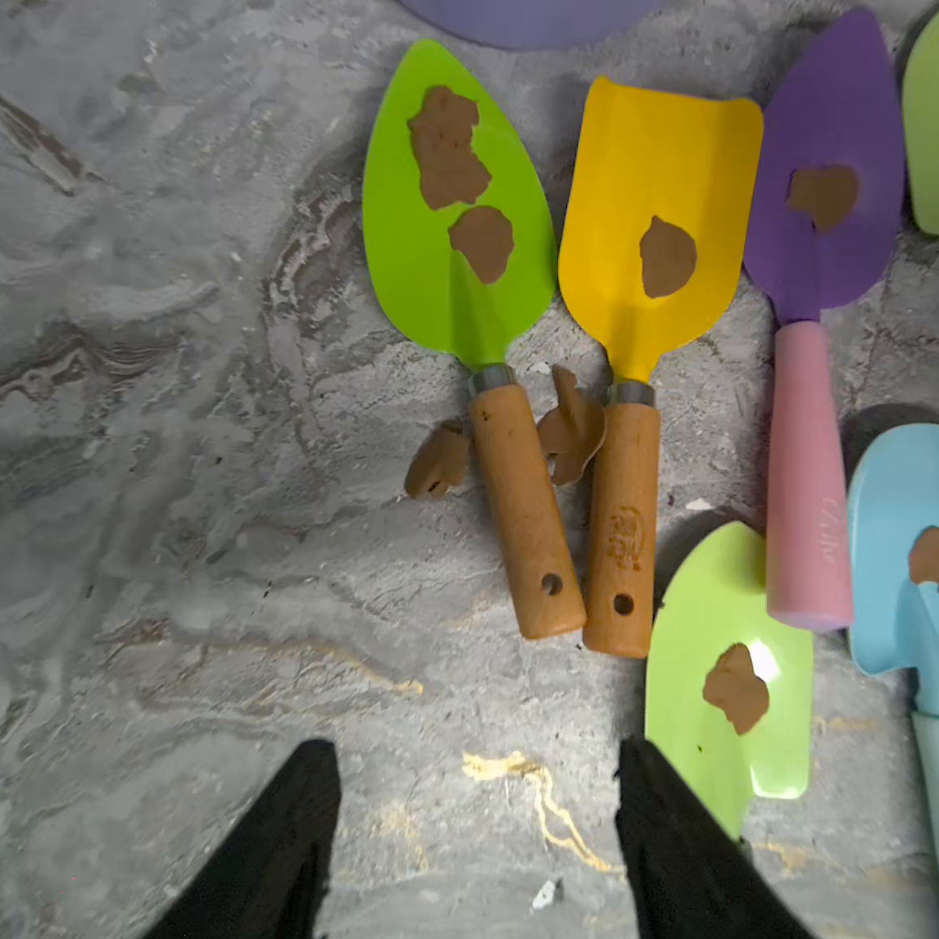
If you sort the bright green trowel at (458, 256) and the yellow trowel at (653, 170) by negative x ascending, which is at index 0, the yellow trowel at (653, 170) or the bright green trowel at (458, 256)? The yellow trowel.
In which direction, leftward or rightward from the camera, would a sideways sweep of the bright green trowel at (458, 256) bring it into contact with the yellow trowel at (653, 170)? Rightward.
